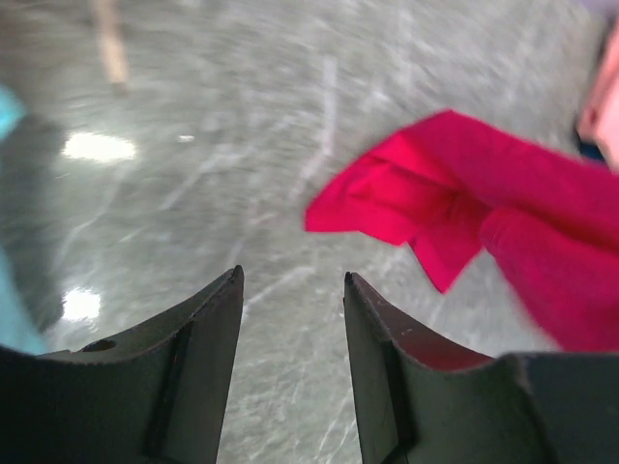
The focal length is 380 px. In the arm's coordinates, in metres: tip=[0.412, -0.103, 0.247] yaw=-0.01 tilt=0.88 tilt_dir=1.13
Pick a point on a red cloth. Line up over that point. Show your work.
Red cloth: pixel (452, 186)
Going straight down, the gripper lands at: (191, 228)
Offset right in the image ~ 0.284 m
Offset up in the image ~ 0.045 m
Image right, in the arm's axes = (cos(yaw), sin(yaw)) = (cos(-0.01), sin(-0.01)) = (1.000, -0.010)
Image up, in the arm's axes = (-sin(yaw), cos(yaw)) = (0.010, 1.000)
Move = offset right * image right + offset up * image up = 0.284 * (1.000, -0.010) + 0.045 * (0.010, 1.000) = (0.284, 0.042) m
Goal = tip + move = (0.412, -0.103) + (0.284, 0.042) = (0.696, -0.061) m
Distance to move = sqrt(0.284**2 + 0.042**2) = 0.287 m
Lined up before the move (within 0.02 m)? 0.287 >= 0.02, so no
